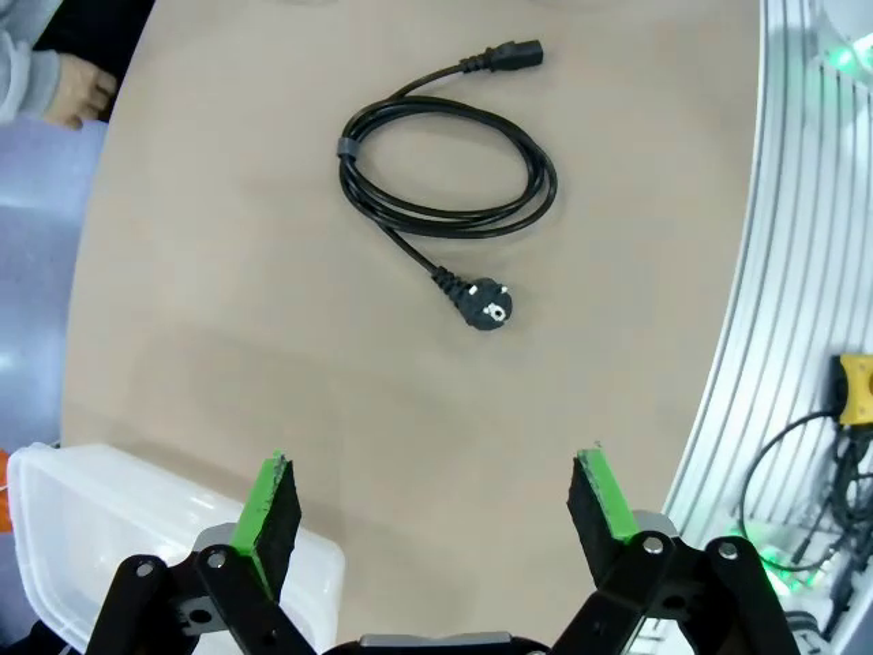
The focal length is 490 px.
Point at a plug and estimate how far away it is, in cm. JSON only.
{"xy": [483, 300], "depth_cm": 33.4}
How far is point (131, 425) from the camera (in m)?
0.419
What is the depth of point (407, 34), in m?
0.354
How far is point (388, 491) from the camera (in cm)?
38.8
